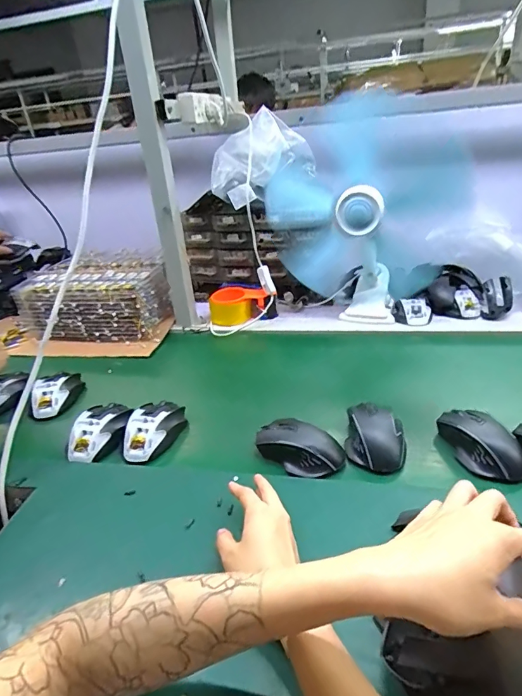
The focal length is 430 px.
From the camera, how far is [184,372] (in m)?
0.79

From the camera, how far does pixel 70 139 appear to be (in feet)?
3.45

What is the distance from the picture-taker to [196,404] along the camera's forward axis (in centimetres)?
71.6

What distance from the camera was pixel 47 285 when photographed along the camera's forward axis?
908 mm

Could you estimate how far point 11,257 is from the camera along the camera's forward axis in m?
1.17

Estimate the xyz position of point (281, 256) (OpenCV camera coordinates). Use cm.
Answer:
(4.5, -20.0, 93.0)

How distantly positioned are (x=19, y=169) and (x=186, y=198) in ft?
1.91

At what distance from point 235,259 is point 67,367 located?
0.42 metres

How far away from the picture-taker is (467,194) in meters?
0.88

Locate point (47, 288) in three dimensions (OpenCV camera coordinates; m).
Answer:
(-0.455, -0.127, 0.906)

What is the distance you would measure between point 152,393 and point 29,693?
20.00 inches

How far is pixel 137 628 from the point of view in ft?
0.91

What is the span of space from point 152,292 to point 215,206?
0.23 m

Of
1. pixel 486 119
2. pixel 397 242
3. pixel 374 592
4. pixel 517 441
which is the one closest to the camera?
pixel 374 592

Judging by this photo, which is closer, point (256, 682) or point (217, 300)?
point (256, 682)

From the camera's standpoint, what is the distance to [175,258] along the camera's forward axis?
901 millimetres

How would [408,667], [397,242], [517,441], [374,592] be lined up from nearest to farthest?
[374,592], [408,667], [517,441], [397,242]

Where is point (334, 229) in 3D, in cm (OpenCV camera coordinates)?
(14.4, -23.2, 83.2)

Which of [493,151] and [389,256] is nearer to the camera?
[493,151]

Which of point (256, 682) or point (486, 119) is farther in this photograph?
point (486, 119)

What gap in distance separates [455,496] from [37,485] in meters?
0.49

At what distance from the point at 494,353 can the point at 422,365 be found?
12.2cm

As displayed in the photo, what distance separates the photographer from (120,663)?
0.892 feet
